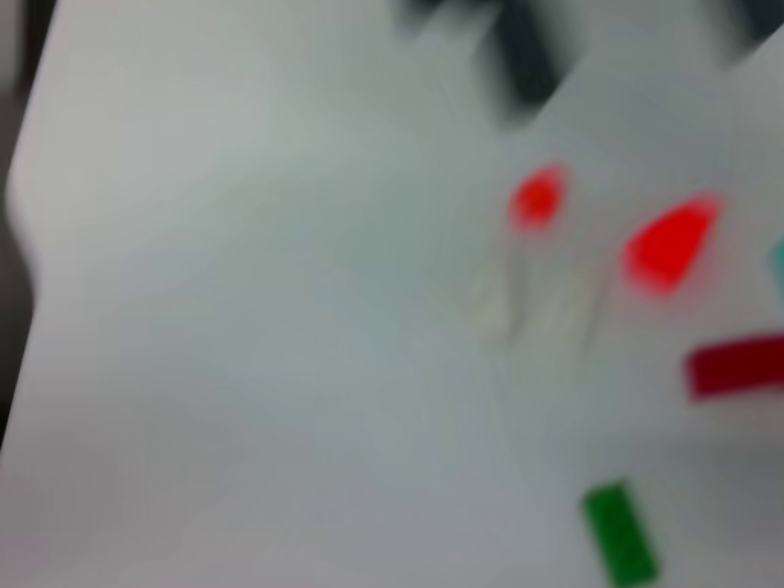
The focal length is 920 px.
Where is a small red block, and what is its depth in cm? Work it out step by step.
Location: (781, 362)
Edges: (752, 339), (758, 388)
Size in the image = sqrt((758 - 752)^2 + (388 - 339)^2) = 49 px
Real size ≈ 1.7 cm
Distance from the camera = focal length * real size / size in the image = 920 * 1.7 / 49 = 31.9 cm
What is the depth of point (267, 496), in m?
0.321
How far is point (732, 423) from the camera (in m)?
0.334
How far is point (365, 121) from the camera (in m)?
0.392
